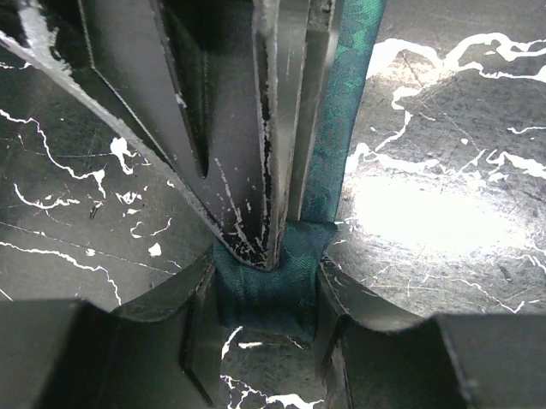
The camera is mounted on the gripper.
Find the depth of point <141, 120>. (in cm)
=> About 8.5 centimetres
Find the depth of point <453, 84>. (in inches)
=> About 5.8 inches
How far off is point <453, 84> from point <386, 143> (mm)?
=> About 39 millimetres
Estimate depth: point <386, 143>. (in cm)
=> About 15.0 centimetres
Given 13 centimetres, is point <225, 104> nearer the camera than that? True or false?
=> True
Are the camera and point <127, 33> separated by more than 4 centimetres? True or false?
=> True
